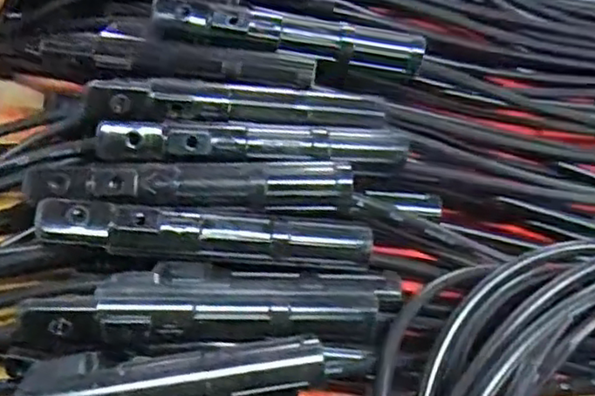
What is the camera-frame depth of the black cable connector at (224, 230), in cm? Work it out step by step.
Edges: (34, 221), (371, 251)
Physical size across the view ≈ 19.6 cm
Apparent size = √((371 - 34)² + (251 - 221)²) = 338 px
Focal length ≈ 670 px
Depth = focal length · physical size / apparent size = 670 · 19.6 / 338 = 38.9 cm
